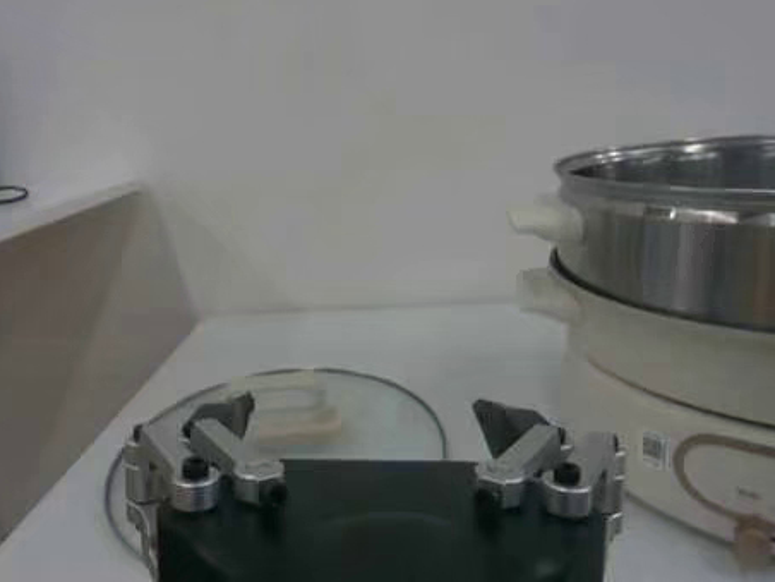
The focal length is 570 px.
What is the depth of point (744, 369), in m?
0.295
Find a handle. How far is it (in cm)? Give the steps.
Location: (549, 220)
Edge pixels: (510, 218), (582, 218)
Apparent size = 582 - 510 = 72 px
True size ≈ 4.7 cm
Distance from the camera = focal length × true size / apparent size = 570 × 4.7 / 72 = 37.2 cm
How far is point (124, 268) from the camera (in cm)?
82.2
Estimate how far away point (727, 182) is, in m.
0.479
